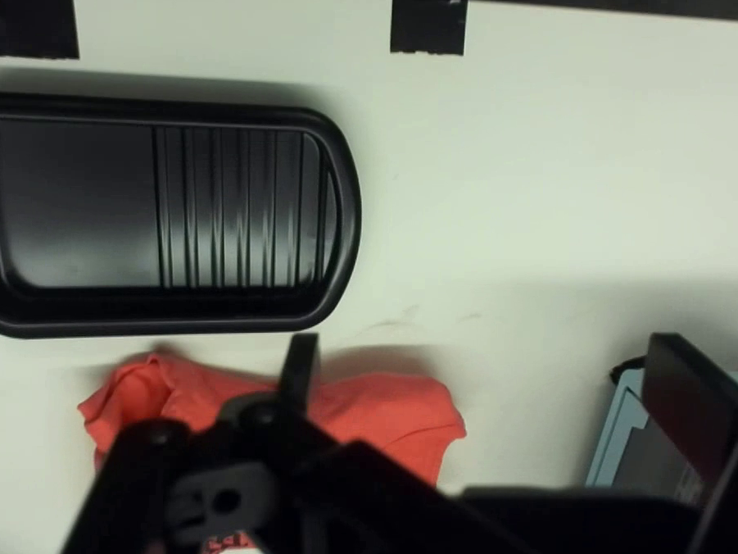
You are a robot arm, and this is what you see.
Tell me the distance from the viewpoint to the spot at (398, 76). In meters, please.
That's 0.401 meters.
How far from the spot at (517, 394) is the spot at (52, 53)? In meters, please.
They're about 0.423 meters apart.
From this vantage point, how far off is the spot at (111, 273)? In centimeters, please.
It's roughly 41.2 centimeters from the lens.
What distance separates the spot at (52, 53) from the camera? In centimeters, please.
Estimated at 36.1 centimeters.
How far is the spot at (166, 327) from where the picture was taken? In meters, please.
The spot at (166, 327) sits about 0.407 meters away.
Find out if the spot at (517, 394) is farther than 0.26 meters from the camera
Yes.
